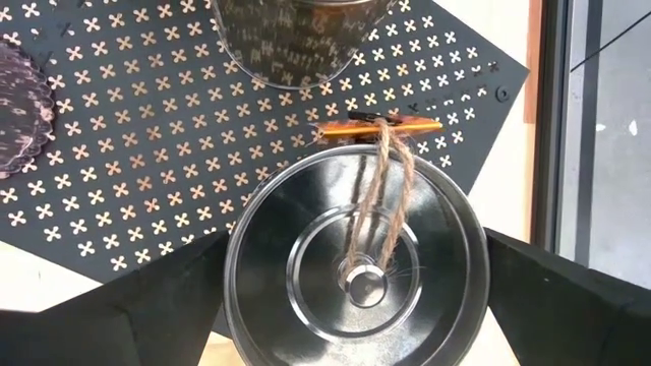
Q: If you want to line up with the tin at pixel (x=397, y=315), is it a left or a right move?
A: Right
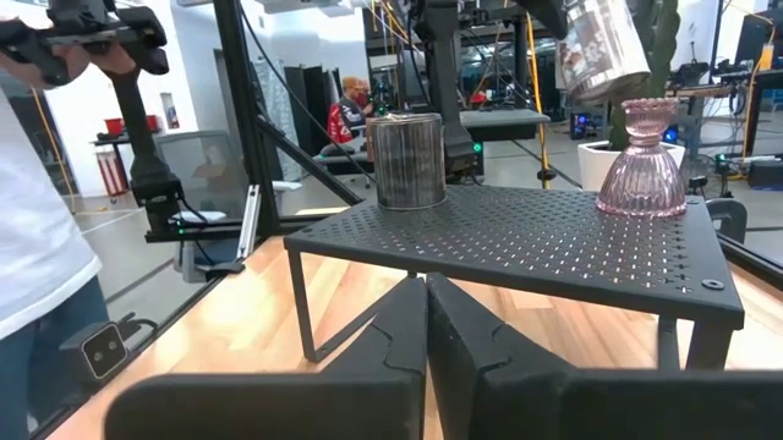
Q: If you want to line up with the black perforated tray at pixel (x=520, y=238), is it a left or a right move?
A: Right
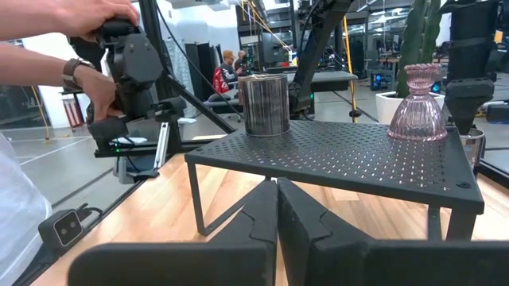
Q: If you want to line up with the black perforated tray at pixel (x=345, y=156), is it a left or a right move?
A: Right
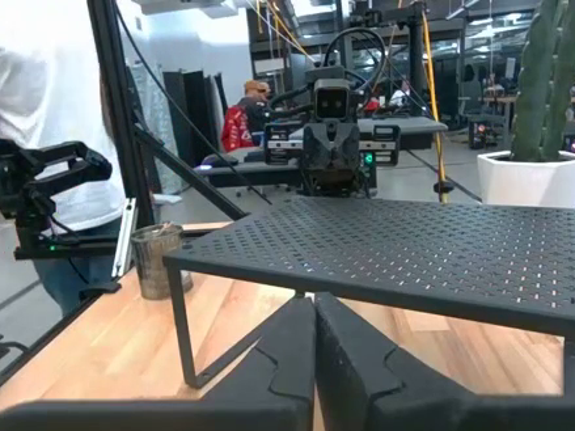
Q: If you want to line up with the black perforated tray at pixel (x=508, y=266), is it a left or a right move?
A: Right
